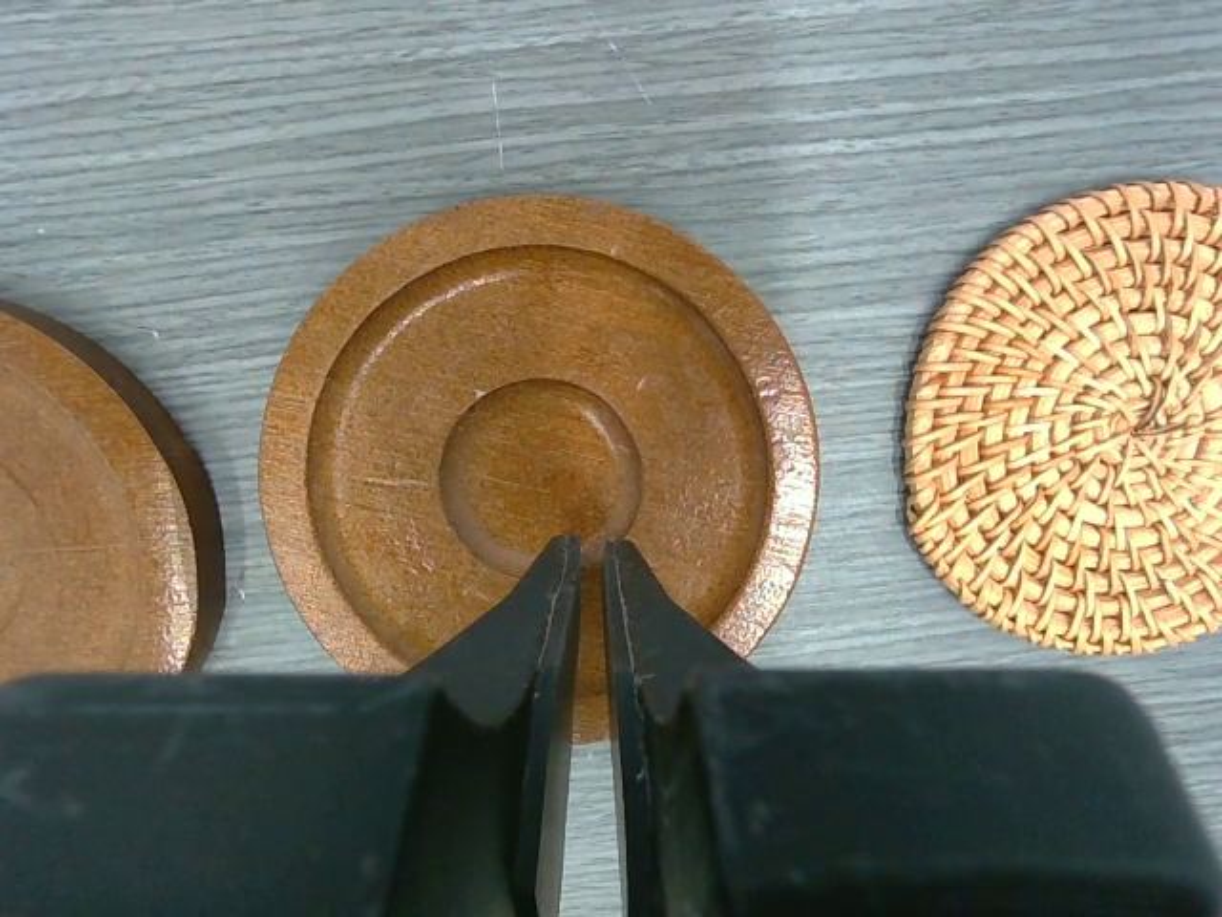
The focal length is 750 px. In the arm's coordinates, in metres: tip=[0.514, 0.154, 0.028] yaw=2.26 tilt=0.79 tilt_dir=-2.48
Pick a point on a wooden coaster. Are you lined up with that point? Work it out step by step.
Wooden coaster: at (539, 440)
Going straight down, the gripper lands at: (589, 553)
Error right in the picture ≈ -0.009 m
Error up in the picture ≈ 0.023 m
Picture right, in the arm's axes = (cos(yaw), sin(yaw)) = (cos(2.26), sin(2.26)) = (-0.636, 0.772)
Picture up, in the arm's axes = (-sin(yaw), cos(yaw)) = (-0.772, -0.636)
Move = error right × picture right + error up × picture up = -0.009 × (-0.636, 0.772) + 0.023 × (-0.772, -0.636) = (-0.012, -0.022) m
Target = tip + move = (0.514, 0.154) + (-0.012, -0.022) = (0.502, 0.132) m
Length of the move = √((-0.012)² + (-0.022)²) = 0.025 m
Lined up (within 0.02 m)? 0.025 ≥ 0.02, so no
